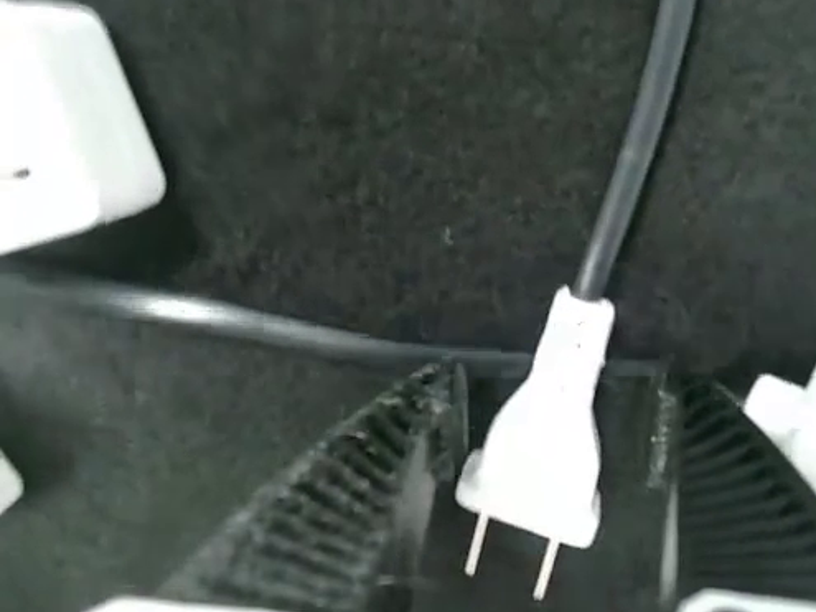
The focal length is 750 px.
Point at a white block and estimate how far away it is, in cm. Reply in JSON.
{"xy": [78, 157], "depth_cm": 10.1}
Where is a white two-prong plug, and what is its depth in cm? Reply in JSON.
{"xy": [533, 474], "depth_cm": 11.6}
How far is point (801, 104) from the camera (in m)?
0.106
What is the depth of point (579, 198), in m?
0.114
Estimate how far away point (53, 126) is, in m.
0.099
